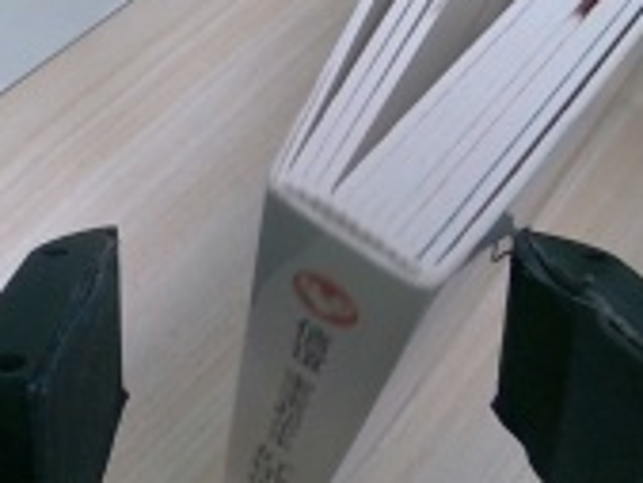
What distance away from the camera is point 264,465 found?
5.34 inches

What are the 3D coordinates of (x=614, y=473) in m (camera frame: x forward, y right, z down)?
(0.079, 0.027, 0.022)

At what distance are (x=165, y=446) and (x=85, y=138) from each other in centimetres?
8.9

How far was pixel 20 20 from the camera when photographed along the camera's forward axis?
23.9cm

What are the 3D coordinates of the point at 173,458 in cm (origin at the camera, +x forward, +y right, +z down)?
(18.1, -3.3, 4.8)

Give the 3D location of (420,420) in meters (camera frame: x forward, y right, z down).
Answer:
(0.196, 0.023, 0.042)

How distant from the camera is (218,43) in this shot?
0.247 m

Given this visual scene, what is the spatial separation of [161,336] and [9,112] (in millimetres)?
80

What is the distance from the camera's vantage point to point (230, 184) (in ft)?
0.725

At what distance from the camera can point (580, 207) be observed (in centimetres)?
23.5

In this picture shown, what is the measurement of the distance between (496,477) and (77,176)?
0.422ft

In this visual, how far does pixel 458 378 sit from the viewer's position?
0.203m

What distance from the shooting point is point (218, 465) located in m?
0.182

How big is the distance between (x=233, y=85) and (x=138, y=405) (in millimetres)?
99

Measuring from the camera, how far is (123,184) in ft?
0.709

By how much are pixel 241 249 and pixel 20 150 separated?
2.60 inches

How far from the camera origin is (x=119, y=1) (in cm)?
24.8

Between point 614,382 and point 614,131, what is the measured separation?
0.188 m
